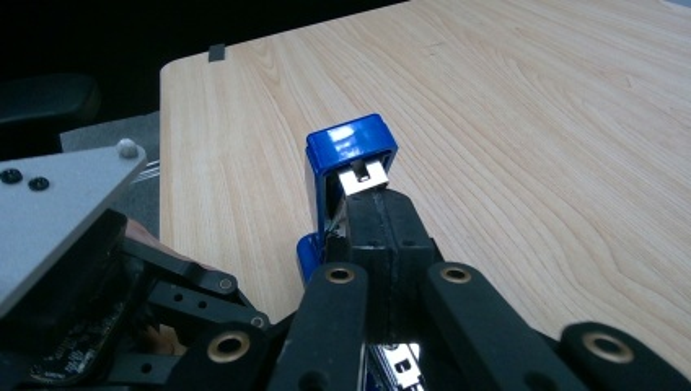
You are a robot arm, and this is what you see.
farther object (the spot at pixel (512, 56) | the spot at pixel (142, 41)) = spot at pixel (142, 41)
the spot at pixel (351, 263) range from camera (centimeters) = 8.1
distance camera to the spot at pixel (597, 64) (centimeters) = 34.3
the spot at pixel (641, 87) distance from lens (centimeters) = 30.9
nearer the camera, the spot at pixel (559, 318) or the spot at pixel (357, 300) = spot at pixel (357, 300)
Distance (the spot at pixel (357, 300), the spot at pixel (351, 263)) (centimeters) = 1.7
